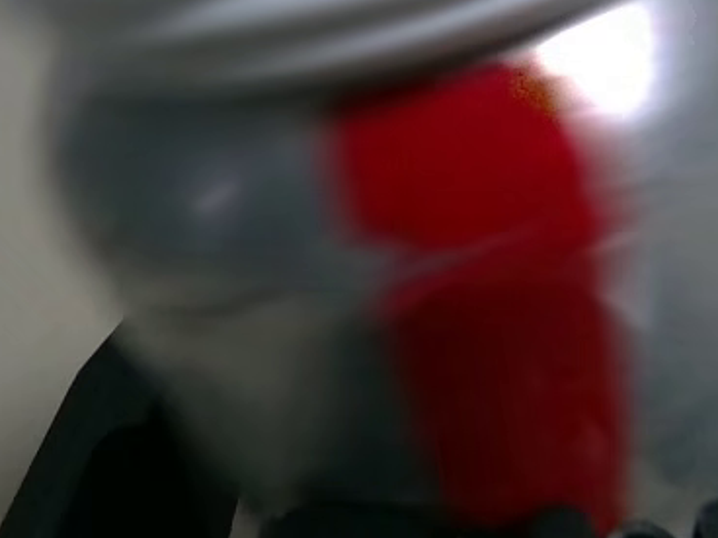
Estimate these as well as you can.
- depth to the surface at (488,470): 6.8 centimeters.
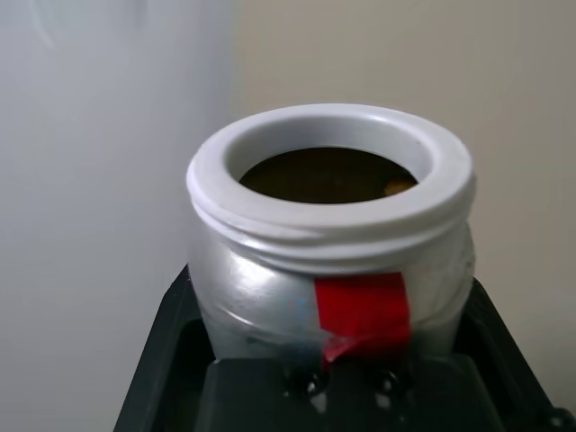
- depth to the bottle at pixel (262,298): 6.5 centimeters.
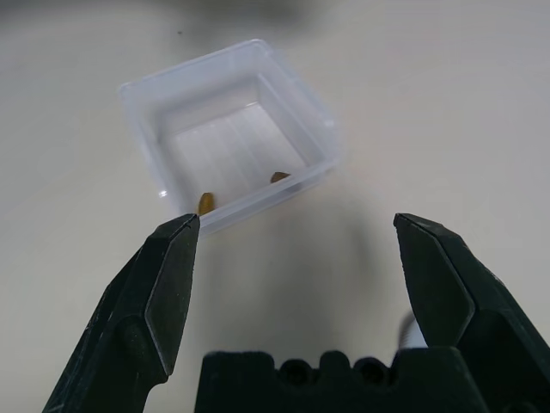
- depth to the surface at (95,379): 6.3 centimeters.
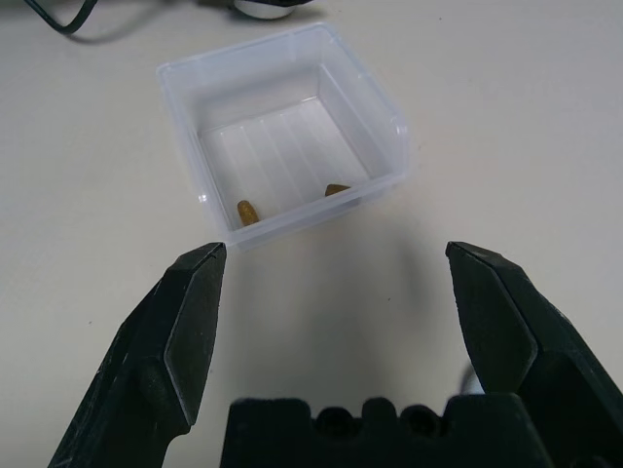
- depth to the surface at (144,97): 26.8 centimeters.
